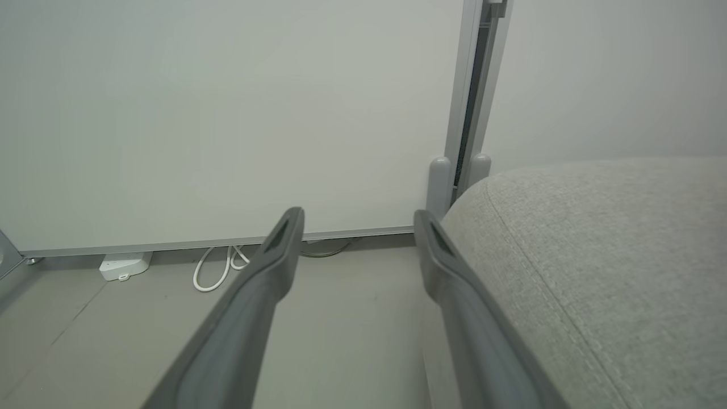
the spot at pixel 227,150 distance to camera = 0.491 m
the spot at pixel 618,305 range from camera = 0.134 m
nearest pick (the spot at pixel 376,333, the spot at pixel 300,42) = The spot at pixel 300,42
